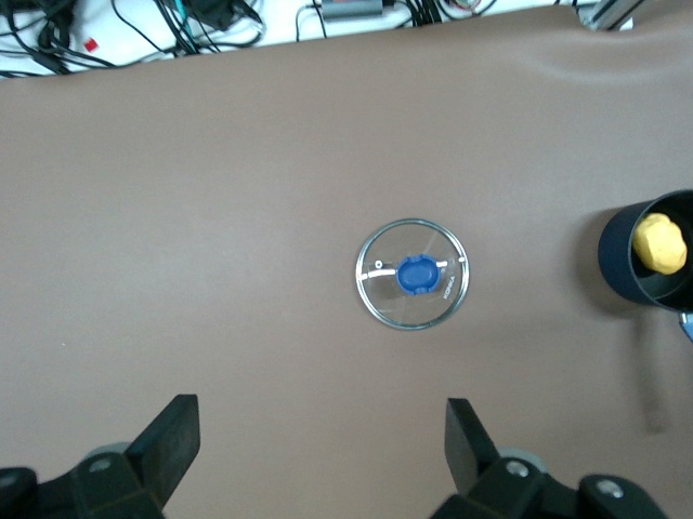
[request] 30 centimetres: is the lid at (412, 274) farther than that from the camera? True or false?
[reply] true
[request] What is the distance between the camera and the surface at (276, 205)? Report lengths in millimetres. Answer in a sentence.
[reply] The distance from the camera to the surface at (276, 205) is 655 millimetres.
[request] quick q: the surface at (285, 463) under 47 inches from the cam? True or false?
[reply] true
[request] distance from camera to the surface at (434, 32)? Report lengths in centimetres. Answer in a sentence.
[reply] In this image, the depth of the surface at (434, 32) is roughly 65.9 centimetres.
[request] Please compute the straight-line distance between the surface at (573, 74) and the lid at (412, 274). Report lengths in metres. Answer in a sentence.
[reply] The vector from the surface at (573, 74) to the lid at (412, 274) has a length of 0.415 metres.
